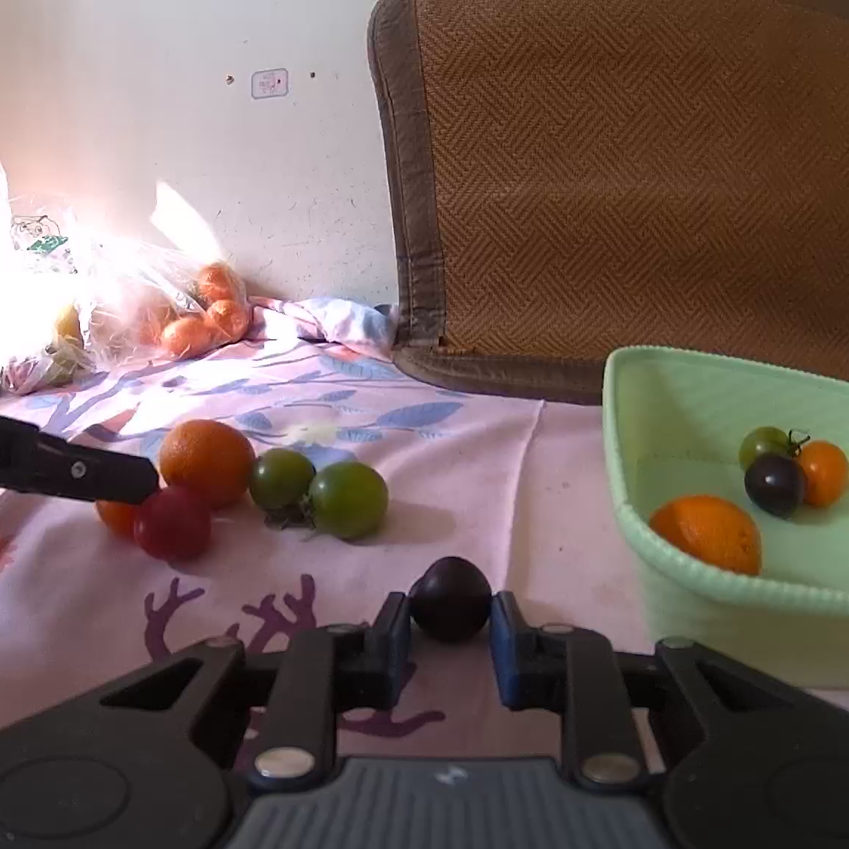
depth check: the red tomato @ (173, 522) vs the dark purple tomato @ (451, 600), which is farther The more distant is the red tomato.
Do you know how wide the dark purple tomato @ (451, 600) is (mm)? It's about 22 mm across.
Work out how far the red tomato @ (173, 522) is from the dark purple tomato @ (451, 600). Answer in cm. About 10.8 cm, straight-line.
